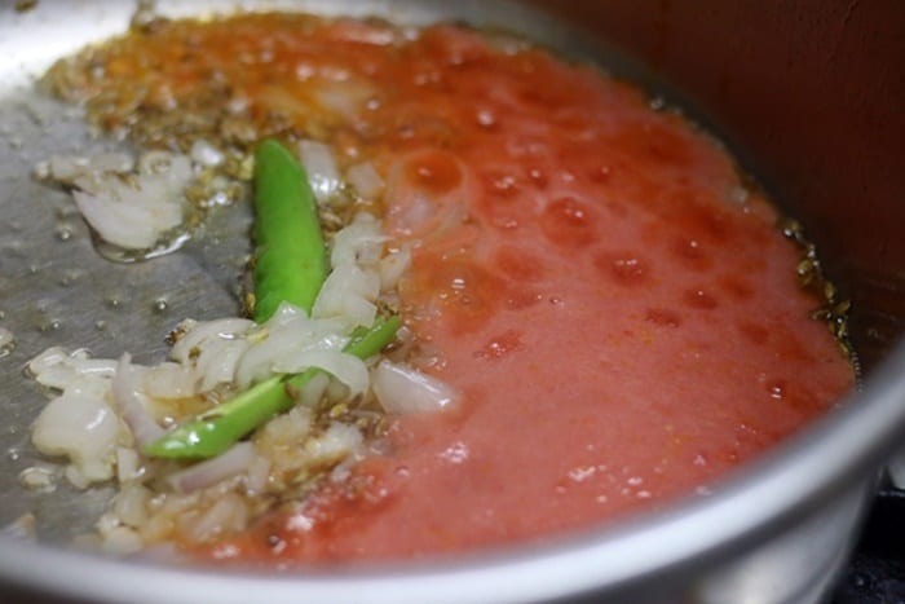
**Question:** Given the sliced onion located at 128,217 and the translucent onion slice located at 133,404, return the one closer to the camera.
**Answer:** Looks like the translucent onion slice.

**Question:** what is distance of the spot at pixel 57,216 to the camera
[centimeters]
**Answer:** That's 37.3 centimetres.

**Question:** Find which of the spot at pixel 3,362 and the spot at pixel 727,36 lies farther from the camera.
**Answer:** the spot at pixel 727,36

